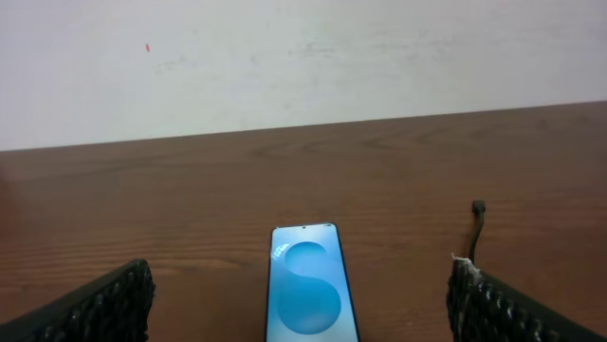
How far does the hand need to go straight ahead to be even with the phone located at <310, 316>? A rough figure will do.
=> That'd be 11 centimetres.
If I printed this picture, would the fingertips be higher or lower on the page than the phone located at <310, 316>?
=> The fingertips are higher in the picture.
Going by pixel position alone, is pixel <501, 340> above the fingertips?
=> No.
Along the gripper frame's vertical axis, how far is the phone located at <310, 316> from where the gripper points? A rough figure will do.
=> Shift 15 centimetres down.
